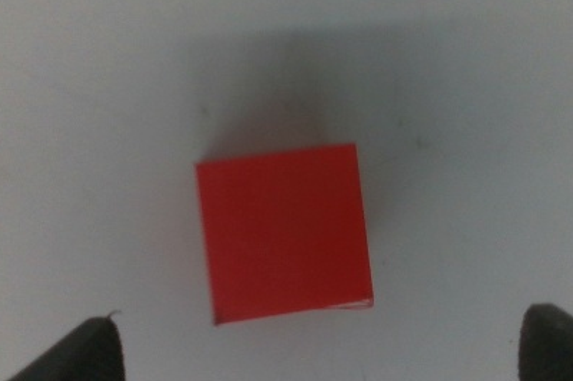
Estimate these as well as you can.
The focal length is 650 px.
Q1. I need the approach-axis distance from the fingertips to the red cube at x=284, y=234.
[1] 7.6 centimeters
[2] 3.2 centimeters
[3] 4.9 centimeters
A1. 1

